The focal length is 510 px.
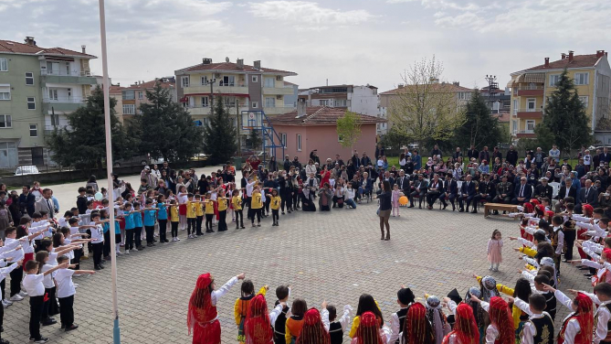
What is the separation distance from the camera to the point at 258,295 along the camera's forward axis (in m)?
6.94

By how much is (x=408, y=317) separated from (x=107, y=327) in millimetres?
5859

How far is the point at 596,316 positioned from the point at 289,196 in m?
14.5

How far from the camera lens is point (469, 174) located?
2124 cm

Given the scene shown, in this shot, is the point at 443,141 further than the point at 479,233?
Yes

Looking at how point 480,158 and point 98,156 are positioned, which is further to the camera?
point 98,156

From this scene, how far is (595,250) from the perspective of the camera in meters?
10.2

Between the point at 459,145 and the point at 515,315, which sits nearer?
the point at 515,315

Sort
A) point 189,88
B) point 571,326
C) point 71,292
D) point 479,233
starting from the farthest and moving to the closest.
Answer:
point 189,88, point 479,233, point 71,292, point 571,326

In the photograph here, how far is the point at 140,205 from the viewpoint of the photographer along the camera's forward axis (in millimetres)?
15115

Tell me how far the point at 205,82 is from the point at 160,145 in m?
21.0

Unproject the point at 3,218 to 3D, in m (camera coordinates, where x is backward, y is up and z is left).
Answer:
(-14.37, -1.33, 8.69)

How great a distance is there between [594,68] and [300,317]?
2134 inches

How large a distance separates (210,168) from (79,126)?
35.6ft

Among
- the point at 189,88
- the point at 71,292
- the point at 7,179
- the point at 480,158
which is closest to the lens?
the point at 71,292

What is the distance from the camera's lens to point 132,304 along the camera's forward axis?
10.5 metres

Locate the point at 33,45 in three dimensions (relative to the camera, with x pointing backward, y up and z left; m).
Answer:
(-48.96, 12.39, 26.66)

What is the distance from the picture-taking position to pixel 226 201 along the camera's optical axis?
58.6 feet

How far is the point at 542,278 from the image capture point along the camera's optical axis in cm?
724

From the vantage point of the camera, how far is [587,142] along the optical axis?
4122 cm

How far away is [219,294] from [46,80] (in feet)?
152

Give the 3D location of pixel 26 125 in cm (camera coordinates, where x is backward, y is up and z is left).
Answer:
(-4577, 422, 2549)

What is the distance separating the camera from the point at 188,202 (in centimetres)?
1634
